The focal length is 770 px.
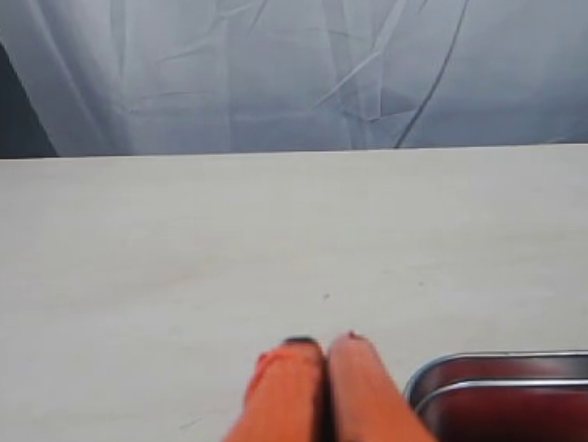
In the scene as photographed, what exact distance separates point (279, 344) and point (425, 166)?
28.0 centimetres

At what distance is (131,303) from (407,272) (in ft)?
0.596

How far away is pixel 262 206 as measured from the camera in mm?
599

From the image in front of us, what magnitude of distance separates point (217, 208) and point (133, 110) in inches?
8.71

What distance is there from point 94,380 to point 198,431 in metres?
0.072

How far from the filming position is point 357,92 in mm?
770

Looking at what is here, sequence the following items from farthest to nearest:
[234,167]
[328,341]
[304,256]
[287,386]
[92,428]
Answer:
[234,167]
[304,256]
[328,341]
[92,428]
[287,386]

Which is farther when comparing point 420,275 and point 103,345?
point 420,275

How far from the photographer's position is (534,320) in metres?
0.471

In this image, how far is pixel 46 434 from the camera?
39.1 centimetres

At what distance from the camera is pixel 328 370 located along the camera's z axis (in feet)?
0.340

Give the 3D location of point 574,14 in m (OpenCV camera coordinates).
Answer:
(0.275, -0.201, 0.740)

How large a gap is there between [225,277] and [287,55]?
1.015 ft

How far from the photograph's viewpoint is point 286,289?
0.499 meters

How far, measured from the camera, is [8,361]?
1.442 feet

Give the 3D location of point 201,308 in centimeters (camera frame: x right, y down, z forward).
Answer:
(-5.7, 5.4, 48.3)

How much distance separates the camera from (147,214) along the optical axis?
1.929 ft

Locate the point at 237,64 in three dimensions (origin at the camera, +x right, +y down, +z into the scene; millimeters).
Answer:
(-55, -152, 744)

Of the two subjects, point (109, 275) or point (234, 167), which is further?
point (234, 167)

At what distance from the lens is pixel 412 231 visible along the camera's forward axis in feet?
1.855

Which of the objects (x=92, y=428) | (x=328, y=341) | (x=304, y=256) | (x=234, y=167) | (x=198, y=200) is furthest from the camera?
(x=234, y=167)

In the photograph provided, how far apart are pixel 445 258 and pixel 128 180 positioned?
0.887 ft
